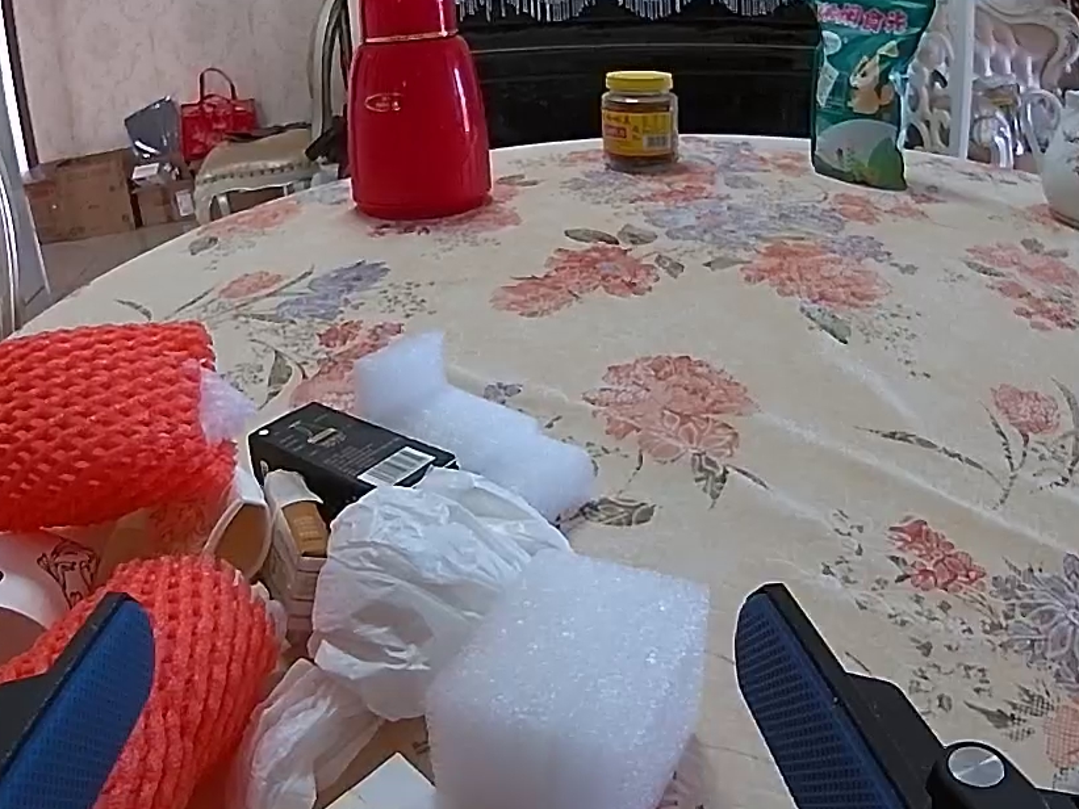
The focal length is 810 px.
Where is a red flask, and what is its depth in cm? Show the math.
Pixel: (417, 110)
Edges: (348, 100), (480, 89)
Apparent span = sqrt((480 - 348)^2 + (100 - 89)^2) = 132 px
Real span: about 12.5 cm
Distance = focal length * real span / apparent span = 810 * 12.5 / 132 = 76.7 cm
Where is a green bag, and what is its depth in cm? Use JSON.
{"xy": [877, 15], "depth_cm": 72.6}
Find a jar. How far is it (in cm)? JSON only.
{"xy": [636, 99], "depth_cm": 83.8}
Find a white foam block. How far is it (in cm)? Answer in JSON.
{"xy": [563, 715], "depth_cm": 16.8}
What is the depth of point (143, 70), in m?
3.79
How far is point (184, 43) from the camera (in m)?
3.76
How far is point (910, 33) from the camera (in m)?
0.70
